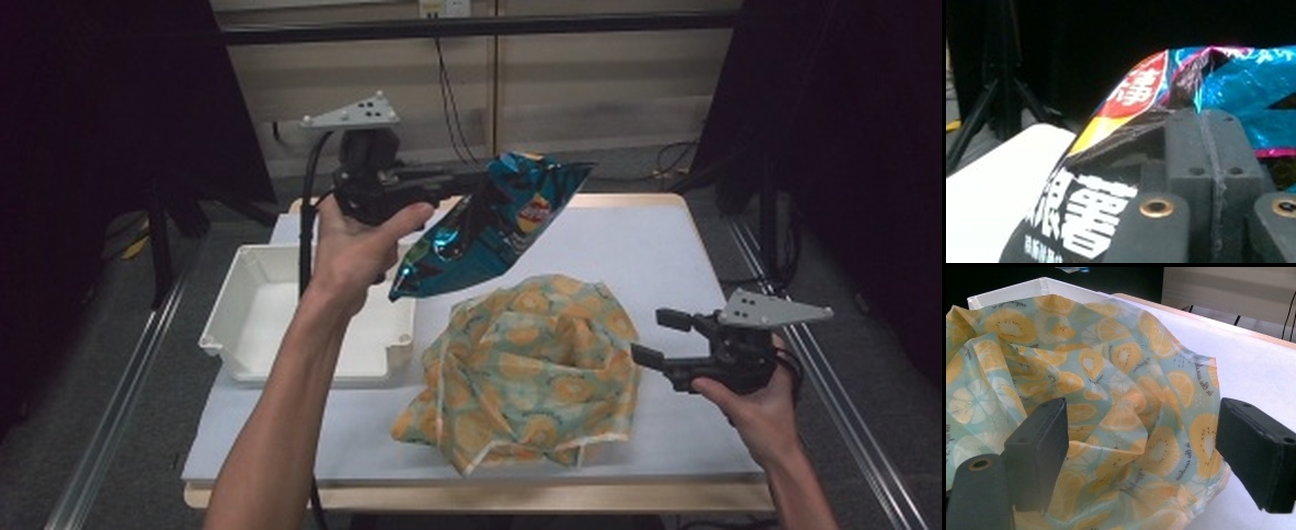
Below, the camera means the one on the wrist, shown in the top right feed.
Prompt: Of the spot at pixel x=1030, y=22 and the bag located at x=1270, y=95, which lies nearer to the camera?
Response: The bag located at x=1270, y=95

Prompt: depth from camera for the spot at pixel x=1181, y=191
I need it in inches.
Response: 3.1 in

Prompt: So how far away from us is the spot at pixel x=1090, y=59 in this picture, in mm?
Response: 1606 mm

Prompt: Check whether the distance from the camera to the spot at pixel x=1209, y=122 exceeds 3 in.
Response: Yep

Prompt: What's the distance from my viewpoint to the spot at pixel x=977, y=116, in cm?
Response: 158.8 cm

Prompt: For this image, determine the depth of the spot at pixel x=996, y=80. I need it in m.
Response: 1.591 m

